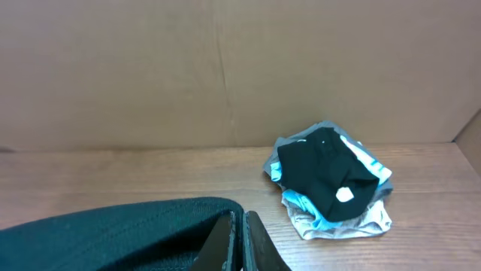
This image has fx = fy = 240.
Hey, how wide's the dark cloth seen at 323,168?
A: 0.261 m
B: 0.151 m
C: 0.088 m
B
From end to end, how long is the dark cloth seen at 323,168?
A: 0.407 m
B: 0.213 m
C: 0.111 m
B
